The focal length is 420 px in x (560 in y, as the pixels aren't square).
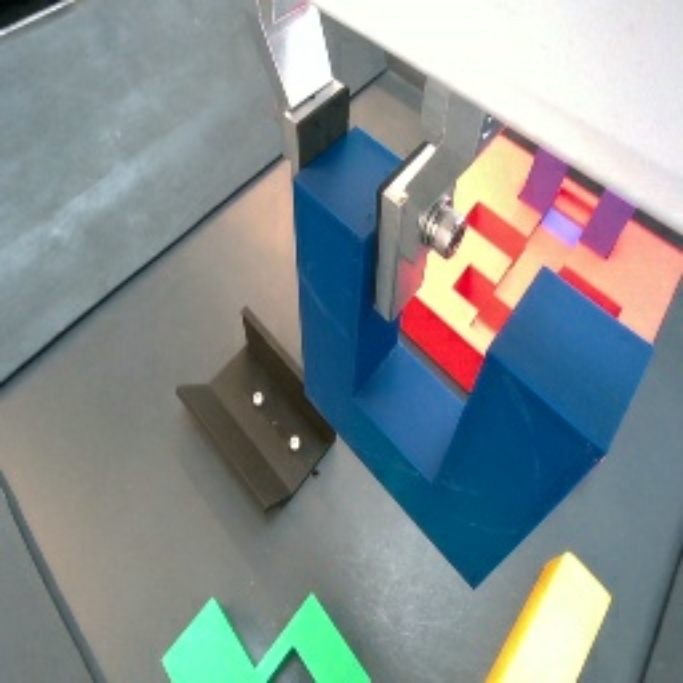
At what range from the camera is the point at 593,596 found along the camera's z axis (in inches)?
12.07

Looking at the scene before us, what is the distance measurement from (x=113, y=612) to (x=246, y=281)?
0.880 ft

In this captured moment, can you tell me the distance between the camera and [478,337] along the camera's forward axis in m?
0.39

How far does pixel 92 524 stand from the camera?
0.36 meters

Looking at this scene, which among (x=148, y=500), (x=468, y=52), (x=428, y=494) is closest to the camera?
(x=468, y=52)

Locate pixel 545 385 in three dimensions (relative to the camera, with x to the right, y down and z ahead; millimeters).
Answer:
(49, 8, 97)

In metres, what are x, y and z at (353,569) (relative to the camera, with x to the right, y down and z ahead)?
(0.016, 0.143, 0.346)

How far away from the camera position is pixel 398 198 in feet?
0.35

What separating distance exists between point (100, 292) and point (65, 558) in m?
0.21

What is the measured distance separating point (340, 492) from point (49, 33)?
0.45 meters

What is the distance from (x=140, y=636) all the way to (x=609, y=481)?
418 millimetres

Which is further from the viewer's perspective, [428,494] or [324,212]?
[428,494]

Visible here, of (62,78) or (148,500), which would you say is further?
(62,78)

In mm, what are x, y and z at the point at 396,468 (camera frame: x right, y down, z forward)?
(26, 39, 171)

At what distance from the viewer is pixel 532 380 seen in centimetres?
9.7

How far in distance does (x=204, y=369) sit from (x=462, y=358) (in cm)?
25.7

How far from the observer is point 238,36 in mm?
527

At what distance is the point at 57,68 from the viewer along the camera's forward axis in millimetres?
426

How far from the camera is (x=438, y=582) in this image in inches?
13.50

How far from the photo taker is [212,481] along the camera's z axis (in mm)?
374

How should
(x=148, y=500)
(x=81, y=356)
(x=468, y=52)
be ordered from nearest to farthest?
(x=468, y=52) < (x=148, y=500) < (x=81, y=356)

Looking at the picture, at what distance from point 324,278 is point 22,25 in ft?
1.51

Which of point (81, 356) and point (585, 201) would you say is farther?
point (585, 201)
